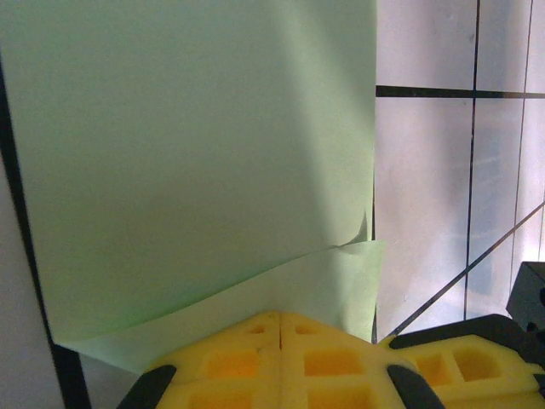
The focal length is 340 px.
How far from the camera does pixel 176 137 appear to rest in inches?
2.78

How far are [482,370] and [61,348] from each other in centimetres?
11.0

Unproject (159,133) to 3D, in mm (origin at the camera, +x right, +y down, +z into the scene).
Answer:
(-23, -15, 68)

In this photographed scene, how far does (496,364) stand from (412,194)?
0.229 feet

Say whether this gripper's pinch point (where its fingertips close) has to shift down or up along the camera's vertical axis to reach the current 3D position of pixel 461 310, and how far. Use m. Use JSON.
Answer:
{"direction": "down", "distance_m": 0.028}

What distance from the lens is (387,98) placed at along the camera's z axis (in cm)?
12.2

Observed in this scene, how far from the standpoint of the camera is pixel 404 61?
5.01 inches

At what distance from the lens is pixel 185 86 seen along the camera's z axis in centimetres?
7.1

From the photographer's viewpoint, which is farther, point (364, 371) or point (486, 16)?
point (486, 16)

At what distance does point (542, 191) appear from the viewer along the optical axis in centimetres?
31.8

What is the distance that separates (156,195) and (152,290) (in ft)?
0.07

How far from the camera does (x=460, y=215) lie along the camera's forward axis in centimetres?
18.3

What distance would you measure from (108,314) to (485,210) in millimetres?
222

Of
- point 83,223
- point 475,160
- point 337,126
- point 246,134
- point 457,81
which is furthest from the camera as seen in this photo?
point 475,160

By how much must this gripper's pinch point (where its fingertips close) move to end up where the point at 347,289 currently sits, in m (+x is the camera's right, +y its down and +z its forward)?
(0.025, -0.005, 0.024)

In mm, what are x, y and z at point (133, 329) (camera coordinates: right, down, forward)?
(-28, 25, 69)

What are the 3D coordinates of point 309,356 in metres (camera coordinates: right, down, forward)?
(0.008, 0.032, 0.071)

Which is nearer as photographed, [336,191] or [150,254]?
[150,254]

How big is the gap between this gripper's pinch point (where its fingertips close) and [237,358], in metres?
0.02

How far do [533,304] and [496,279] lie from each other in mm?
150

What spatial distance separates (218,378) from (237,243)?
1.27 inches

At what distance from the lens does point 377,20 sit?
0.11 metres

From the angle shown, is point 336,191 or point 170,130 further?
point 336,191

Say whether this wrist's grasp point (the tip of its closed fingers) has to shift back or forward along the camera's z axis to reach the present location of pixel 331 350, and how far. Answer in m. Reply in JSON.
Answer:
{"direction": "back", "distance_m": 0.022}

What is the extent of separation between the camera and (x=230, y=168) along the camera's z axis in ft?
0.26

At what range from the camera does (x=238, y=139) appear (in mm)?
81

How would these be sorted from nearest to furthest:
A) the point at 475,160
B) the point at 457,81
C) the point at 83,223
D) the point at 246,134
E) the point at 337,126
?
the point at 83,223 → the point at 246,134 → the point at 337,126 → the point at 457,81 → the point at 475,160
